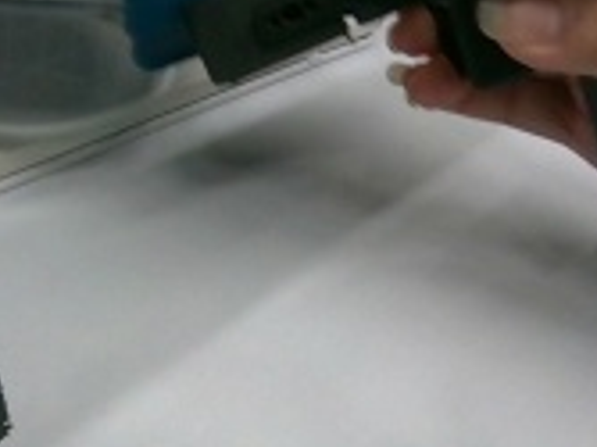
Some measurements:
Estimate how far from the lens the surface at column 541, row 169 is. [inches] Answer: Approx. 13.7 in.
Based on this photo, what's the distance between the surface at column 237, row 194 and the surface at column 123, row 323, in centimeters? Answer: Approx. 7.6 cm.
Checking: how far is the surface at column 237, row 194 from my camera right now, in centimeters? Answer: Approx. 27.8 cm.
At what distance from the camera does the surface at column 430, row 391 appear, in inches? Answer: Approx. 9.0 in.
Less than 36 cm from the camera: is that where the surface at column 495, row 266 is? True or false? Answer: True.
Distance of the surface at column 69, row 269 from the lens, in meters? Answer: Approx. 0.229 m.
